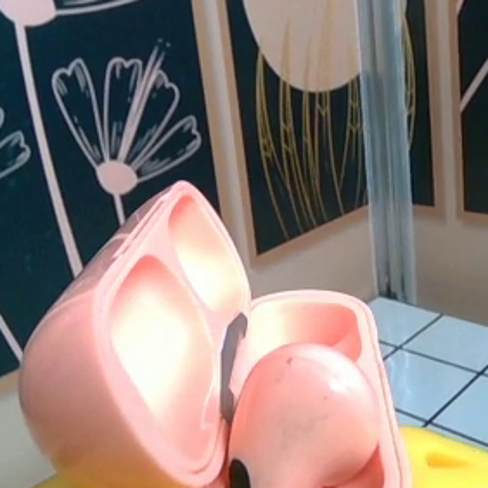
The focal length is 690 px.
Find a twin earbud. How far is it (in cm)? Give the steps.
Location: (305, 430)
Opposite edges: (230, 426), (376, 447)
Size in the image = √((376 − 230)² + (447 − 426)²) = 148 px
Real size ≈ 1.6 cm
Depth = focal length × real size / size in the image = 690 × 1.6 / 148 = 7.5 cm
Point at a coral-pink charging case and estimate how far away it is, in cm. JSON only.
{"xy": [120, 383], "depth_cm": 6.0}
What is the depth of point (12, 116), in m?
0.544
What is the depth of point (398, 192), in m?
0.903
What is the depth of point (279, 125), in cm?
77.1
